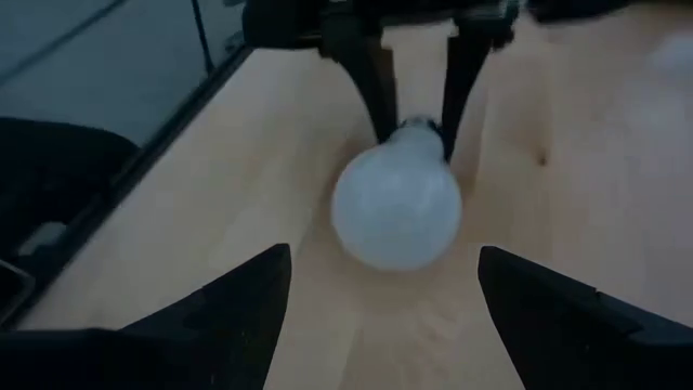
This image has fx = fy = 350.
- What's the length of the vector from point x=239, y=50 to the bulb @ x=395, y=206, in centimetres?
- I get 26.2 centimetres.
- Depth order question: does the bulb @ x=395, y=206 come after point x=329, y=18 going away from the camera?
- No
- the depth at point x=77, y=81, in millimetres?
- Close to 1427 millimetres.
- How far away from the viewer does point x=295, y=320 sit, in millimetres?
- About 170 millimetres from the camera.
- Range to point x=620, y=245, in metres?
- Somewhere near 0.185 metres.
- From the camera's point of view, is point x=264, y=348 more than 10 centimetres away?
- No
